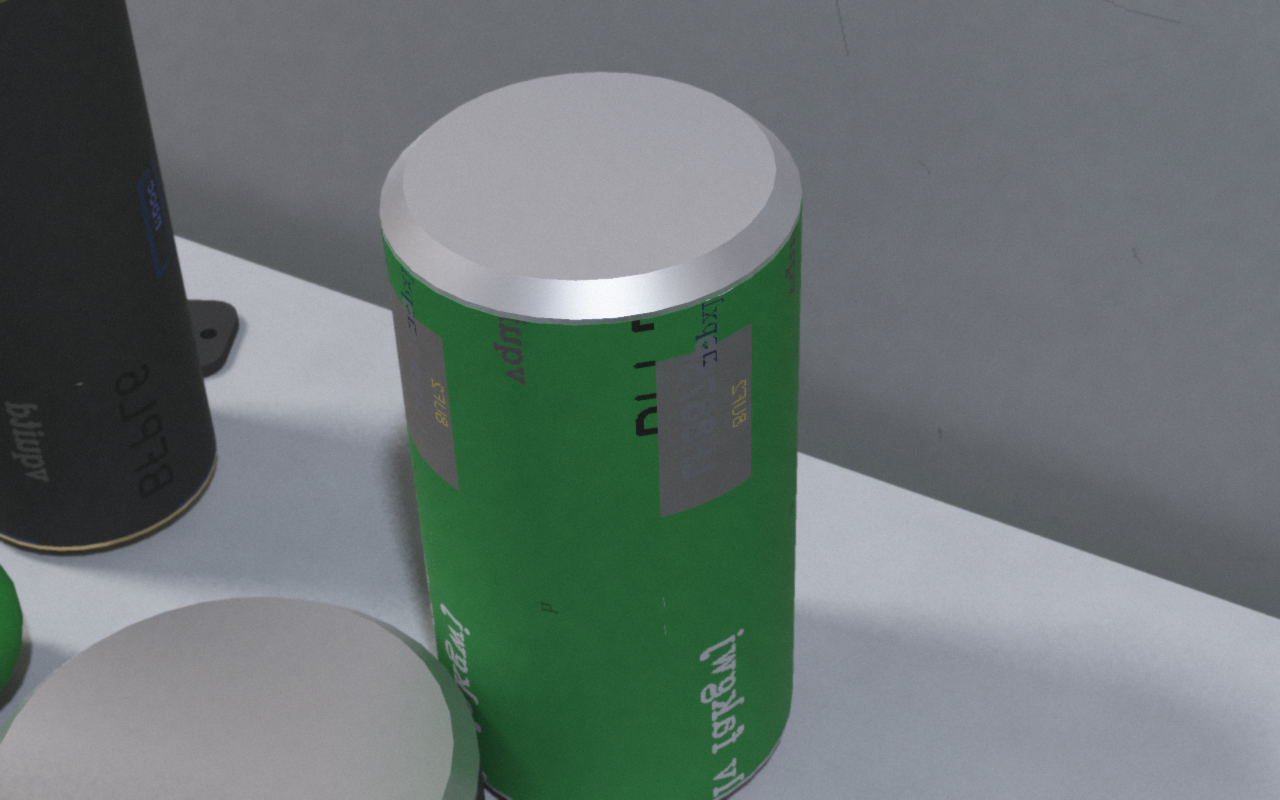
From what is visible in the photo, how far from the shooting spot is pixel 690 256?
31.8cm

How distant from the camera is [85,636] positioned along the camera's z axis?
0.43 meters

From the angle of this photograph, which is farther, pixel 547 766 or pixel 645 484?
pixel 547 766

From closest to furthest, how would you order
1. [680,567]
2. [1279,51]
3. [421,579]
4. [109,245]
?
[680,567] → [1279,51] → [109,245] → [421,579]

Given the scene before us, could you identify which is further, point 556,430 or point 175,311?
point 175,311

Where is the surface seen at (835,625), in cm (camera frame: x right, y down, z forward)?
(3.9, 4.5, 42.8)

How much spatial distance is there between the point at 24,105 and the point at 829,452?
0.644 ft

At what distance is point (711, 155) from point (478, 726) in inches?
4.49

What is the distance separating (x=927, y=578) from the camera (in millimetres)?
438

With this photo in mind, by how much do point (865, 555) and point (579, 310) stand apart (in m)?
0.15

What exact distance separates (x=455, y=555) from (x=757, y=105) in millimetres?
131

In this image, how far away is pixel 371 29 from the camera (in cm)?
48.7

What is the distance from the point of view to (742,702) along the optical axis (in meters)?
0.38

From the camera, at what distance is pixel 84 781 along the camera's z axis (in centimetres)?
35.8

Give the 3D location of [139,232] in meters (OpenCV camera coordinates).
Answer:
(-0.096, -0.032, 0.414)

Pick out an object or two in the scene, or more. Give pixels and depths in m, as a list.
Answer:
- can (604,428): 0.327 m

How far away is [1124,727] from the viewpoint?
0.41 m

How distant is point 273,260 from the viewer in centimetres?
55.3
